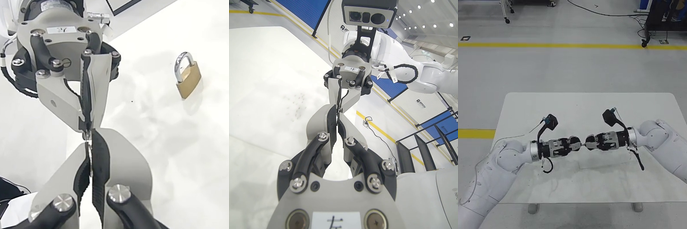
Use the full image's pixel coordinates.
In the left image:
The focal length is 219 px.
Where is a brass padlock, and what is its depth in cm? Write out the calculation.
Location: (187, 76)
Edge pixels: (175, 76), (200, 73)
Size in the image = sqrt((200 - 175)**2 + (76 - 73)**2) = 25 px
True size ~ 3.5 cm
Distance = focal length * true size / size in the image = 219 * 3.5 / 25 = 30.7 cm
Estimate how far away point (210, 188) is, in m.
0.248
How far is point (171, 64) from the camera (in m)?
0.382
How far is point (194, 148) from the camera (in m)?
0.283
